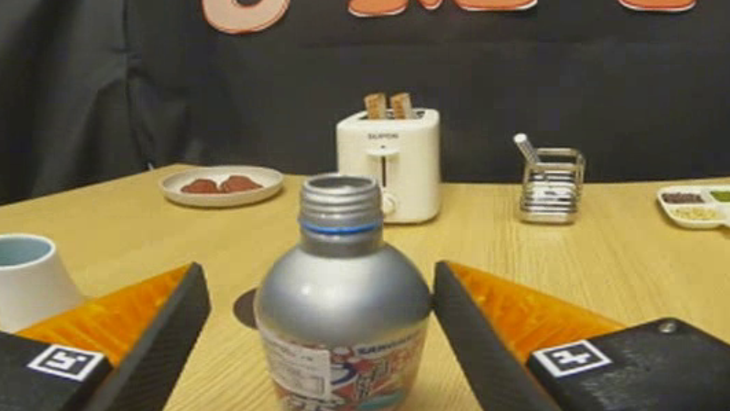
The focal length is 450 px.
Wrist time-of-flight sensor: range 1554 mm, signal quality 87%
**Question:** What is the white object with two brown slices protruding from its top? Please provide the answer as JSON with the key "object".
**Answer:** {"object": "toaster"}

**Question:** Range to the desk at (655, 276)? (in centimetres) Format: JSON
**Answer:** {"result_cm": 36.2}

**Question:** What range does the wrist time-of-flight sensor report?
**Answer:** 1554 mm

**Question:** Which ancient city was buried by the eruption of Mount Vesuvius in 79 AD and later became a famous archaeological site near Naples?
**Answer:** The city was Pompeii.

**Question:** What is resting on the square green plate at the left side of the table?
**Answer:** The plate is round and whitish; it holds reddish-brown food.

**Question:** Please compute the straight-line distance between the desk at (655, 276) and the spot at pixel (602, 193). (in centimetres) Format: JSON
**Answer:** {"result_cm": 25.0}

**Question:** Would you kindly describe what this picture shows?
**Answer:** A silver bottle without a cap stands between two gripper jaws at a wooden table, with a toaster, a plate of food, a metal rack and a divided dish behind it against a dark backdrop.

